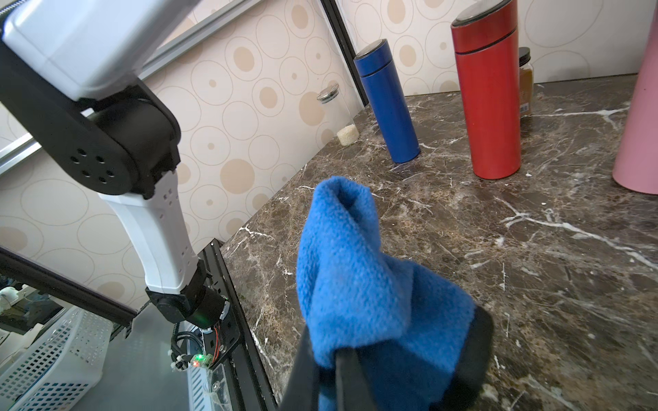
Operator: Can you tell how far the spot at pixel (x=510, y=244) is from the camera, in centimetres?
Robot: The camera is 29.5 centimetres from the spot at pixel (x=510, y=244).
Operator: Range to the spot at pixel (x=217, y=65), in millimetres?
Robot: It's about 628 millimetres away.
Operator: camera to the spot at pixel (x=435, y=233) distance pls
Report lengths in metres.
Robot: The depth is 0.360 metres.
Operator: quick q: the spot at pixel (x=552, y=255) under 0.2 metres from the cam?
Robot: no
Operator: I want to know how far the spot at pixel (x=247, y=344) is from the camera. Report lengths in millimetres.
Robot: 400 millimetres.
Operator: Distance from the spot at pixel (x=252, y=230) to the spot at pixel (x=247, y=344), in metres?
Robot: About 0.311 metres apart.
